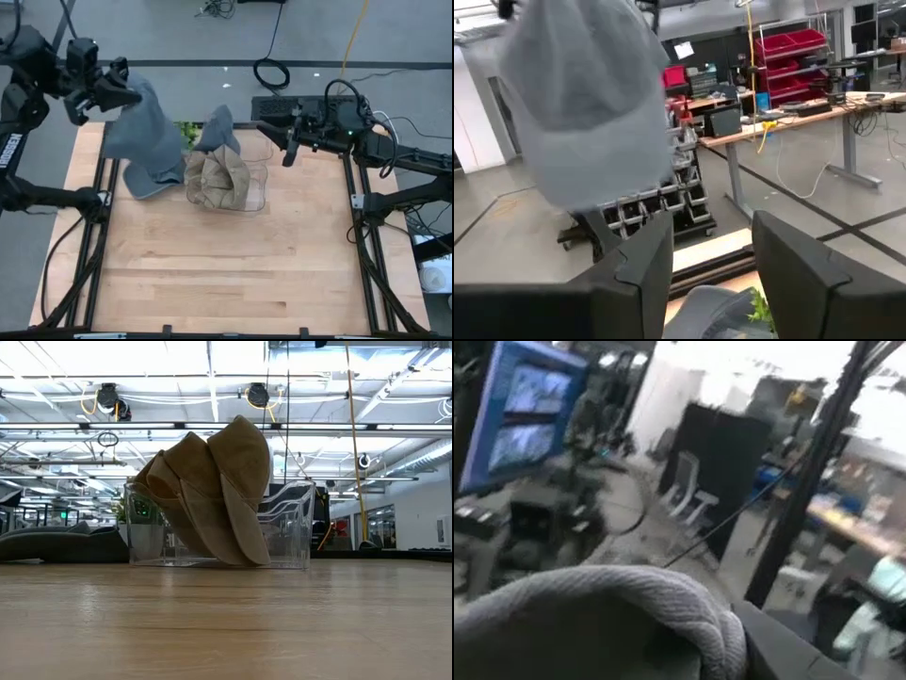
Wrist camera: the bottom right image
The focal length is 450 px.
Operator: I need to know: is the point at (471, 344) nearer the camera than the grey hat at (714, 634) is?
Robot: nope
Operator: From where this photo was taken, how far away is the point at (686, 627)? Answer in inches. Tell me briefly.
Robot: Maybe 3.2 in.
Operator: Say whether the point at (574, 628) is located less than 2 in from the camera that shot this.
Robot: nope
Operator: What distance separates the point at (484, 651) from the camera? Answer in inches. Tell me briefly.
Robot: Roughly 3.6 in from the viewpoint.
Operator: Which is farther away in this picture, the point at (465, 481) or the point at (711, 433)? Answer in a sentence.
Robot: The point at (711, 433) is the farther one.
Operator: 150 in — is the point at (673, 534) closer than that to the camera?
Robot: nope
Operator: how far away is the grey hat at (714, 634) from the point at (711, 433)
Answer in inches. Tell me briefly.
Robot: Close to 215.3 in.
